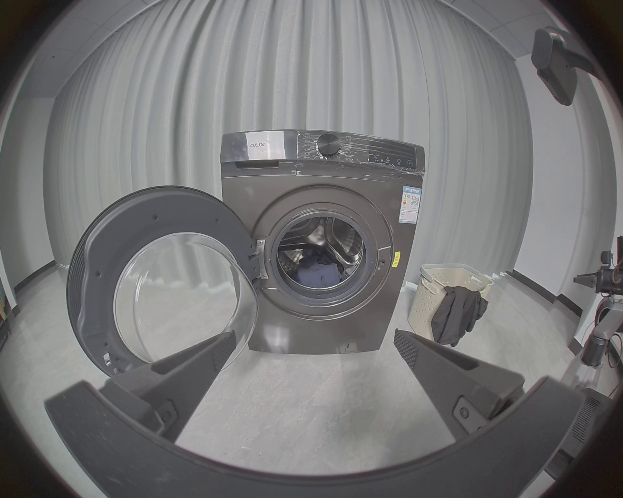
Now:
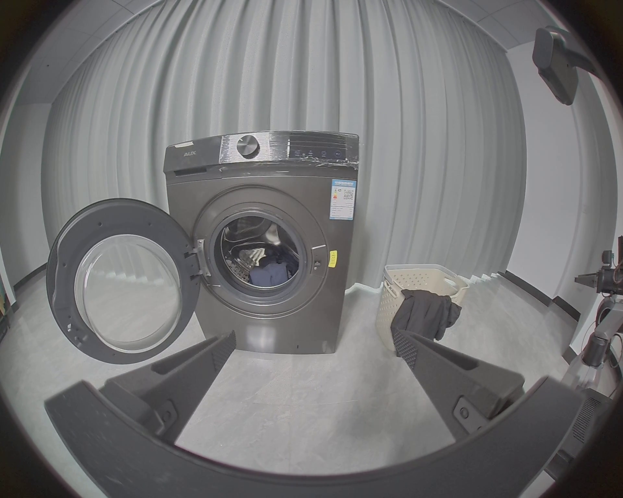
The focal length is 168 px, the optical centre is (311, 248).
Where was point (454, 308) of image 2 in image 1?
[483, 302]
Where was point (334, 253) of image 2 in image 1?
[398, 254]
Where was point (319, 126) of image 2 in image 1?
[356, 129]
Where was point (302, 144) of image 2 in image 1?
[379, 150]
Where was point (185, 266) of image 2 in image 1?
[248, 268]
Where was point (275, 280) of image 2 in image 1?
[327, 280]
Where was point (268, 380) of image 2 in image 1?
[321, 382]
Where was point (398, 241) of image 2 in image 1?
[423, 242]
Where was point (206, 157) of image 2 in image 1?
[278, 151]
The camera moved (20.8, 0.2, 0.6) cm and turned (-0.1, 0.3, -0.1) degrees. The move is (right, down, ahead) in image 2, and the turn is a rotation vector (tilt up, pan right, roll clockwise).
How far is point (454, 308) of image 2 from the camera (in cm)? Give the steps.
Same point in image 1: (483, 302)
Lens distortion: too large to triangulate
Estimated depth ≈ 55.3 cm
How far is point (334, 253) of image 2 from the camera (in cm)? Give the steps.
Same point in image 1: (398, 254)
Lens distortion: too large to triangulate
Estimated depth ≈ 50.5 cm
